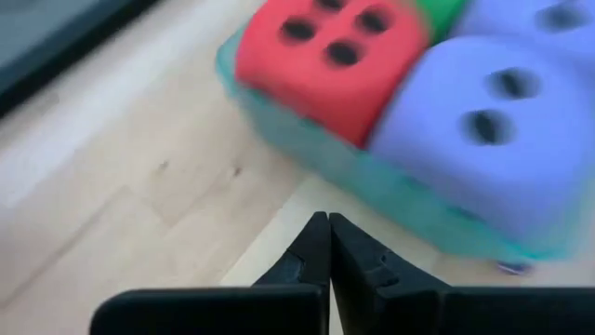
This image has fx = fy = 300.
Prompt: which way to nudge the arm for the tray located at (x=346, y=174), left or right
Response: Right

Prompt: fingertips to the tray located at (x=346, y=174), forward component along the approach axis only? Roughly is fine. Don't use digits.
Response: Sixty-one millimetres

